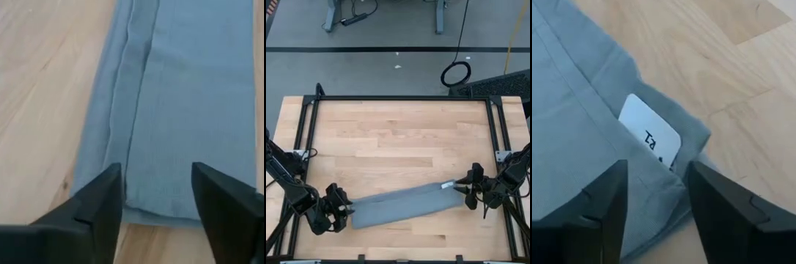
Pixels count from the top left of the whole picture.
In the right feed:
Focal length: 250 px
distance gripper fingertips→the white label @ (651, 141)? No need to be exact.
2 inches.
